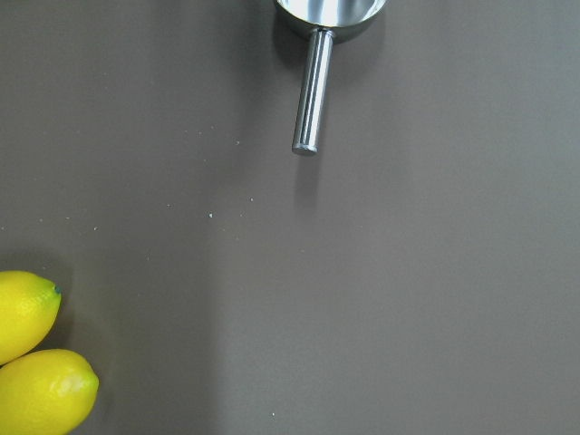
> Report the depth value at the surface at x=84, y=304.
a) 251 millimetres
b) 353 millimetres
b) 353 millimetres
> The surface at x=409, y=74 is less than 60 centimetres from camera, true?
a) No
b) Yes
b) Yes
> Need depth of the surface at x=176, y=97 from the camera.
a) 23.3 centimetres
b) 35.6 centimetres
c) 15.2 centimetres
b) 35.6 centimetres
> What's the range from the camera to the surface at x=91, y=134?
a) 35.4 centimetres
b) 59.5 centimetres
a) 35.4 centimetres
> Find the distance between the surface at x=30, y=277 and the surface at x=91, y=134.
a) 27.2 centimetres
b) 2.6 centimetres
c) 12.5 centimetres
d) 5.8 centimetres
c) 12.5 centimetres
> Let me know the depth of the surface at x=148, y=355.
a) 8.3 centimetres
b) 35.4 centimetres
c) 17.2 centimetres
b) 35.4 centimetres
